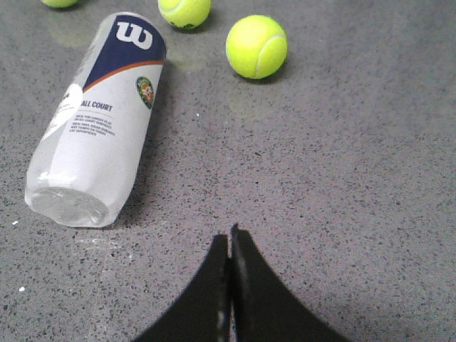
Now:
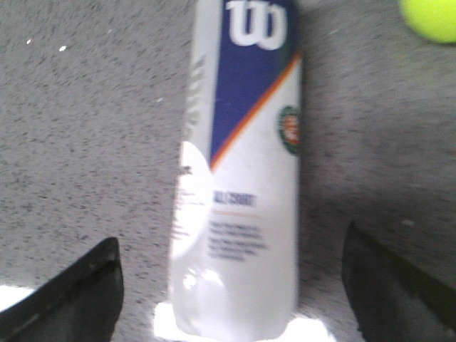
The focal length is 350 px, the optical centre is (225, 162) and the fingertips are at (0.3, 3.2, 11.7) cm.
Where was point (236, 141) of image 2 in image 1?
[106, 79]
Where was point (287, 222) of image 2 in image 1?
[133, 131]
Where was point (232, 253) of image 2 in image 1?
[87, 130]
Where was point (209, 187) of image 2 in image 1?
[80, 99]
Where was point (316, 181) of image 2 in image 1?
[164, 145]
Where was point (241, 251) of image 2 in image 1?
[94, 130]
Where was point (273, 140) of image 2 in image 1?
[132, 87]
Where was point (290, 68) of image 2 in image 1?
[152, 62]
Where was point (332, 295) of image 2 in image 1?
[162, 210]
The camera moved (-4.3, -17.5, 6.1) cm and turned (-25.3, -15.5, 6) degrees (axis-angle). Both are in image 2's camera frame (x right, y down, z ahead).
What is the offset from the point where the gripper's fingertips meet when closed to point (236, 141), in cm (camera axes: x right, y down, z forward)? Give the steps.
Match in image 1: (106, 79)
Lens distortion: small
With the camera's turn undone = (106, 79) rotated by (25.3, 15.5, -6) degrees = (173, -94)
Disparity in y = -94 - 141 = -235 px
Pixels from centre = -94 - 162 = -256 px
Depth = (focal length * move down - pixels from centre * move ahead) / disparity = (350 * (-17.5) - (-256) * 6.1) / (-235) = (-6125 - (-1561.6)) / (-235) = -4563.4 / (-235) = 19.4 cm
Right of the camera = (x - centre x) * depth / focal length = (236 - 225) * 19.4 / 350 = 0.6 cm
Down from the camera = (y - centre y) * depth / focal length = (141 - 162) * 19.4 / 350 = -1.2 cm
Offset = (right, down, depth) - fingertips = (0.6, -1.2, 19.4) - (0.3, 3.2, 11.7) = (0.3, -4.4, 7.7) cm
Between the fingers? no
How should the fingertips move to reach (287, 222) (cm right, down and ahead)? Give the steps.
Match in image 1: (133, 131)
Lens distortion: small
With the camera's turn undone = (133, 131) rotated by (25.3, 15.5, -6) degrees = (213, -33)
Disparity in y = -33 - 222 = -255 px
Pixels from centre = -33 - 162 = -195 px
Depth = (focal length * move down - pixels from centre * move ahead) / disparity = (350 * (-17.5) - (-195) * 6.1) / (-255) = (-6125 - (-1189.5)) / (-255) = -4935.5 / (-255) = 19.4 cm
Right of the camera = (x - centre x) * depth / focal length = (287 - 225) * 19.4 / 350 = 3.4 cm
Down from the camera = (y - centre y) * depth / focal length = (222 - 162) * 19.4 / 350 = 3.3 cm
Offset = (right, down, depth) - fingertips = (3.4, 3.3, 19.4) - (0.3, 3.2, 11.7) = (3.1, 0.1, 7.7) cm
Between the fingers? no
